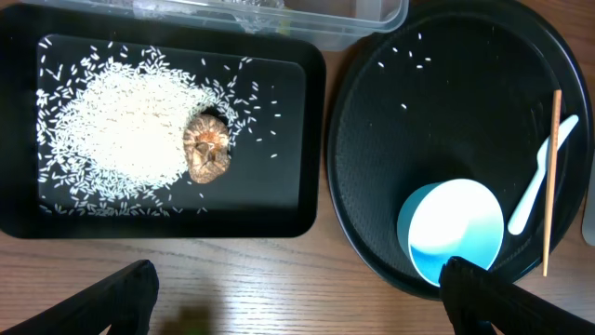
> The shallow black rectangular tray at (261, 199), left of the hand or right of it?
left
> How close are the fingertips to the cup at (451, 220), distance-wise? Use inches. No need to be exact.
13
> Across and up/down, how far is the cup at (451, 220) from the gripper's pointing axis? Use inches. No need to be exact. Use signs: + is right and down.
(7, 6)
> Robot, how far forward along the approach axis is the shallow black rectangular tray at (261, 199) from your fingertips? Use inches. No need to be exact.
8
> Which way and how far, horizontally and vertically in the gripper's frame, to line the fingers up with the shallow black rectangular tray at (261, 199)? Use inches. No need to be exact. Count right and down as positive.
(-2, 4)
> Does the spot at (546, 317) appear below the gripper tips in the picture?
yes
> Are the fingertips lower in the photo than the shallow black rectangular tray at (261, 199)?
yes
